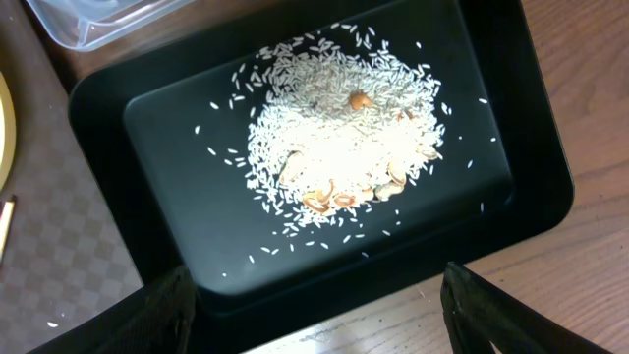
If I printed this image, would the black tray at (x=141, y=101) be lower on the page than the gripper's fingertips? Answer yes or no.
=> no
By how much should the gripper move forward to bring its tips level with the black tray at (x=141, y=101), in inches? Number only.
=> 5.7
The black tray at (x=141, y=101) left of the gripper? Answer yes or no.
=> yes
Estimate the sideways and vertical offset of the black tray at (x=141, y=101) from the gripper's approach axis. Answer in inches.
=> left 4.6 / up 1.1
